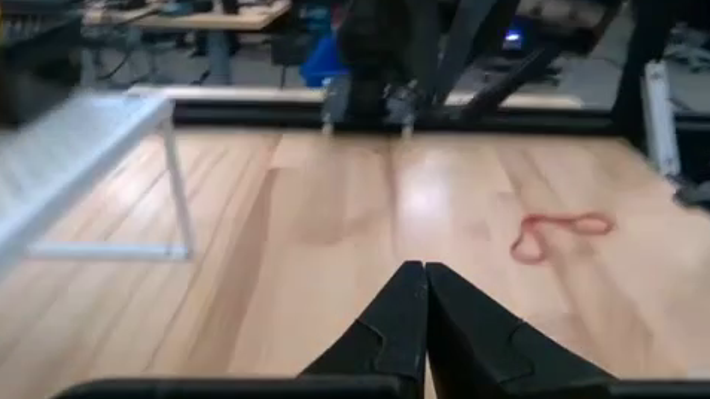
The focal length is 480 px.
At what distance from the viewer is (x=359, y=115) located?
65.5 cm

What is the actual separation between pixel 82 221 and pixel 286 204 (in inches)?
7.46

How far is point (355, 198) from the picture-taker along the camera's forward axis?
0.504 meters

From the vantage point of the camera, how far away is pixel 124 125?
0.308 m

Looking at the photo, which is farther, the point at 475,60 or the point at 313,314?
the point at 313,314

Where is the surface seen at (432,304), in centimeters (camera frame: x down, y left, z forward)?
(1.9, -1.4, 8.6)

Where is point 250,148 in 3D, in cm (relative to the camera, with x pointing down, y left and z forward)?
(-6.5, 13.1, 61.8)

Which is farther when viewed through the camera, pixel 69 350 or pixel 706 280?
pixel 706 280

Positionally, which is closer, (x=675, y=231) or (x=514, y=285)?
(x=514, y=285)

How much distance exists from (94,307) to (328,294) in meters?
0.172

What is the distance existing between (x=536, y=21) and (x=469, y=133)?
1.327 feet

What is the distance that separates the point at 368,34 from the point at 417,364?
57.8 centimetres

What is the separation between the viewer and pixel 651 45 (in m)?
0.589

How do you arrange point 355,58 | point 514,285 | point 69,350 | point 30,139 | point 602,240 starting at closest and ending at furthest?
1. point 30,139
2. point 69,350
3. point 514,285
4. point 602,240
5. point 355,58

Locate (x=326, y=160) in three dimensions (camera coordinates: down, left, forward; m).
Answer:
(-0.048, 0.033, 0.588)

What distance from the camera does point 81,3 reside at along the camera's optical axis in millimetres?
1861

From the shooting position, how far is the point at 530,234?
44.8cm

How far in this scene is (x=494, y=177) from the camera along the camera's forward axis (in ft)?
1.793

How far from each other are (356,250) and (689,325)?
26.6 cm

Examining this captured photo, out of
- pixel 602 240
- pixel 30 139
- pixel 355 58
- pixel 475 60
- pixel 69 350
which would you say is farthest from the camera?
pixel 355 58

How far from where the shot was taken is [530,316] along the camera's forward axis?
352mm

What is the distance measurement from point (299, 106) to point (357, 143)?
0.126m

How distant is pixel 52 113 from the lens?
12.65 inches
